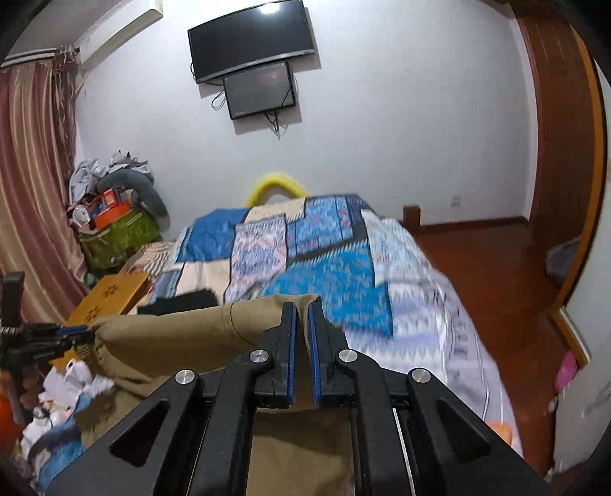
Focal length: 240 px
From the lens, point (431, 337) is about 33.8 cm away.
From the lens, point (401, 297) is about 40.8 cm away.
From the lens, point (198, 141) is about 133.0 cm away.
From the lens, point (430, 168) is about 132.4 cm away.
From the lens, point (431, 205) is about 146.3 cm away.
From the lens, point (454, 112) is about 108.9 cm away.
